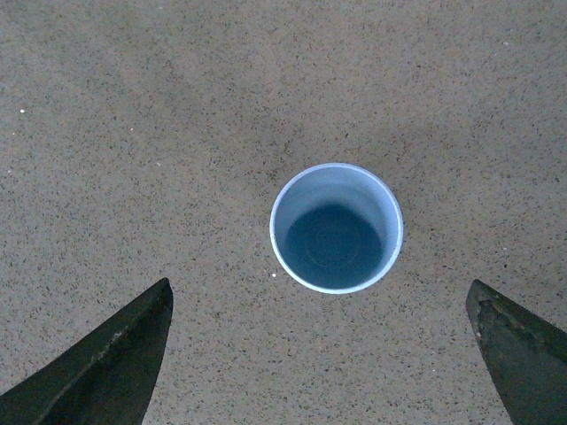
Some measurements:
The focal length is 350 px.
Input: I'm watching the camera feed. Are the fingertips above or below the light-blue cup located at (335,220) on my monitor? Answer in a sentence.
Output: The fingertips appear below the light-blue cup located at (335,220) in the photo.
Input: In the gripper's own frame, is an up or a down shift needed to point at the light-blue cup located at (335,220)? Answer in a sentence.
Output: In the tool frame, pointing straight at the light-blue cup located at (335,220) requires the gripper to move down.
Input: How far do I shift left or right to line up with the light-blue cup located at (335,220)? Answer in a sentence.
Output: The left/right displacement of the light-blue cup located at (335,220) relative to the tool tip is 3.7 centimeters to the right.
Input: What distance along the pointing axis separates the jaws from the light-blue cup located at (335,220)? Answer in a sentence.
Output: The along-axis distance from the fingertips to the light-blue cup located at (335,220) works out to 18.9 centimeters.
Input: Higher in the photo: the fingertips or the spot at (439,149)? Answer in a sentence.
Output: The spot at (439,149) is higher in the photo.
